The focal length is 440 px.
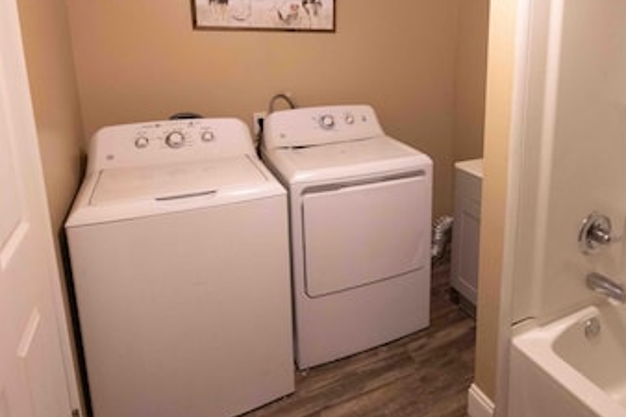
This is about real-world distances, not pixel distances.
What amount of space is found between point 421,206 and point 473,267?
21.4 inches

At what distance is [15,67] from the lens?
126cm

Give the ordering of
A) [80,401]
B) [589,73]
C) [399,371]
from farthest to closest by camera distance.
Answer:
1. [399,371]
2. [80,401]
3. [589,73]

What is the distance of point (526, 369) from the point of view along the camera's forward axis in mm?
1551

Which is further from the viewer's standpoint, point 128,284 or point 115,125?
point 115,125

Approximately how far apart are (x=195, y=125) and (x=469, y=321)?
172cm

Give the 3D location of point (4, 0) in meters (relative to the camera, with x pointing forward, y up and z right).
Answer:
(1.20, 0.52, -0.72)

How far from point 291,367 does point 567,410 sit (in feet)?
3.62

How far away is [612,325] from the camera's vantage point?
1.70 m

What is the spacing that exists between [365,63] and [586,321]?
183 centimetres

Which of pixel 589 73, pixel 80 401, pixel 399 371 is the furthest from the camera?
pixel 399 371

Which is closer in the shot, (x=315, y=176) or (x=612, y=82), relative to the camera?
(x=612, y=82)

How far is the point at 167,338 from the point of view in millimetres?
1846

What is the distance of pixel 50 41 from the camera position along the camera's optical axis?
5.85 ft

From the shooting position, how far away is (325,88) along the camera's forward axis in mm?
2603

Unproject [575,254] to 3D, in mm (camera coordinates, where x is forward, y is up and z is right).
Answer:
(1588, -185, 1026)

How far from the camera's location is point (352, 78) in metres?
2.63

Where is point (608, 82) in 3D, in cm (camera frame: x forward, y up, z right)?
(138, 46, 109)

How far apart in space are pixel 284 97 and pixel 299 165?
713mm

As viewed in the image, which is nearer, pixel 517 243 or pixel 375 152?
pixel 517 243

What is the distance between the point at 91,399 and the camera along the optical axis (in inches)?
73.7

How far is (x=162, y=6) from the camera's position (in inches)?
88.9

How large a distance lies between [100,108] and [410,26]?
68.8 inches
